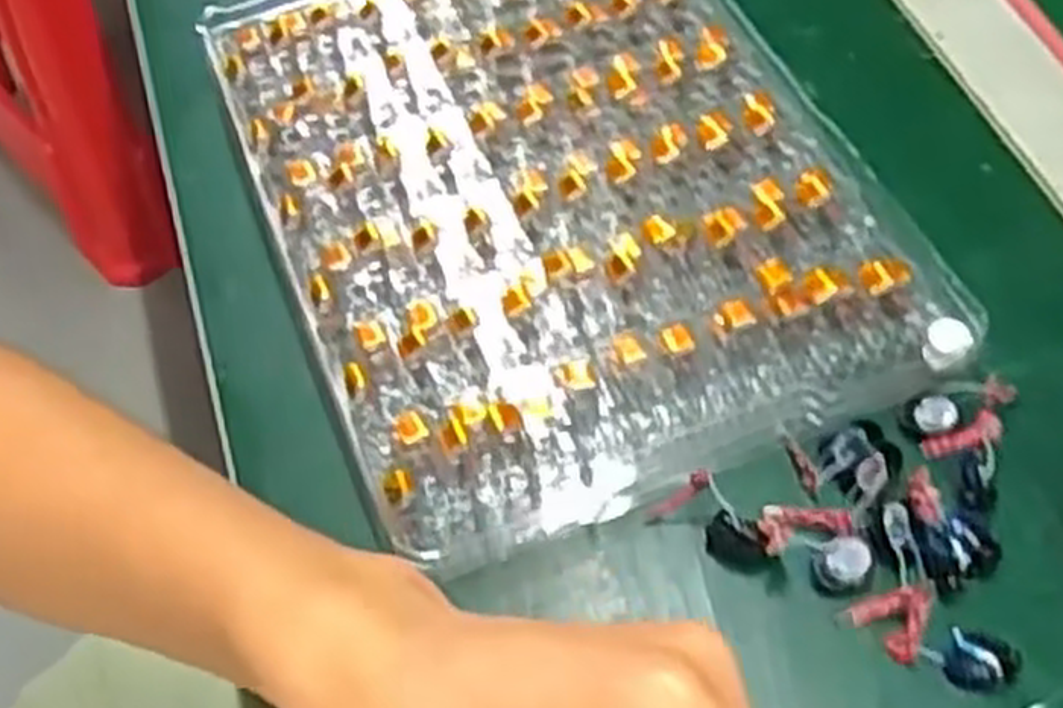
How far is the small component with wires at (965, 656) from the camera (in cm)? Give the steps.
Opposite edges: (922, 649), (1017, 679)
Physical span: about 2.7 cm
Apparent span = sqrt((1017 - 922)^2 + (679 - 649)^2) = 100 px
Focal length: about 1210 px
Depth = focal length * physical span / apparent span = 1210 * 2.7 / 100 = 32.7 cm
